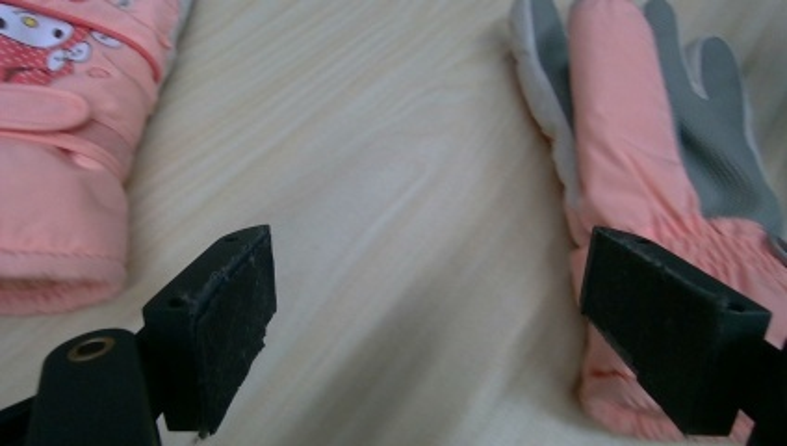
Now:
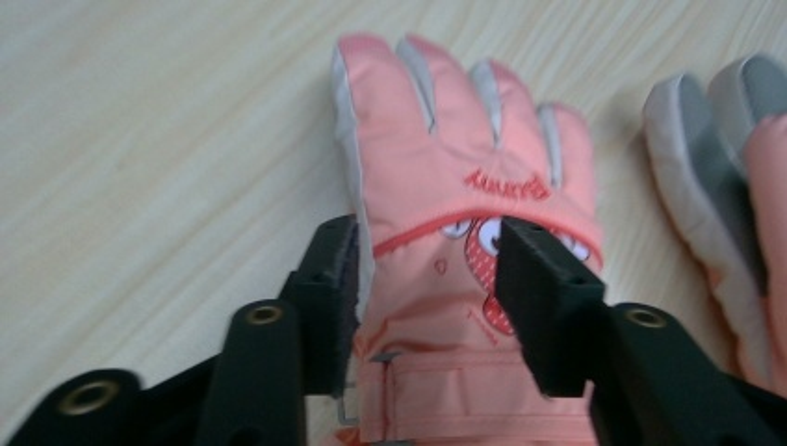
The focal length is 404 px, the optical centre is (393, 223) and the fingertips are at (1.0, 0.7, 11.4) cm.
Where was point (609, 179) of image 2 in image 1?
[481, 79]
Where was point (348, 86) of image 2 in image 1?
out of view
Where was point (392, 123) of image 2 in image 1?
out of view
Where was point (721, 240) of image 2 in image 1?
[552, 106]
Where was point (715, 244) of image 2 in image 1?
[548, 110]
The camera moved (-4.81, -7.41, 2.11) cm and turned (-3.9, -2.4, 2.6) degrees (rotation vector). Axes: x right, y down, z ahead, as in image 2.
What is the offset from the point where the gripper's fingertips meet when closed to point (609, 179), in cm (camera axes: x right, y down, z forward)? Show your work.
In image 1: (481, 79)
Lens distortion: small
With the camera's turn undone = (481, 79) rotated by (3.9, 2.4, -2.6) degrees = (494, 41)
Parallax in y = 41 - 179 = -138 px
Pixels from centre = 41 - 223 = -182 px
Depth = (focal length * move down - pixels from centre * move ahead) / parallax = (404 * (-7.41) - (-182) * 2.11) / (-138) = (-2993.64 - (-384.02)) / (-138) = -2609.62 / (-138) = 18.9 cm
Right of the camera = (x - centre x) * depth / focal length = (609 - 393) * 18.9 / 404 = 10.1 cm
Down from the camera = (y - centre y) * depth / focal length = (179 - 223) * 18.9 / 404 = -2.1 cm
From the fingertips = (right, down, depth) - fingertips = (10.1, -2.1, 18.9) - (1.0, 0.7, 11.4) = (9.1, -2.8, 7.5) cm
Between the fingers? no
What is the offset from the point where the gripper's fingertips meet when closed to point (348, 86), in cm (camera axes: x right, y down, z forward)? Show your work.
In image 1: out of view, so can't triangulate
Estimated depth ≈ 15.7 cm
Right of the camera = (x - centre x) * depth / focal length = (348 - 393) * 15.7 / 404 = -1.7 cm
Down from the camera = (y - centre y) * depth / focal length = (86 - 223) * 15.7 / 404 = -5.3 cm
From the fingertips = (right, down, depth) - fingertips = (-1.7, -5.3, 15.7) - (1.0, 0.7, 11.4) = (-2.7, -6.0, 4.3) cm
Between the fingers? no
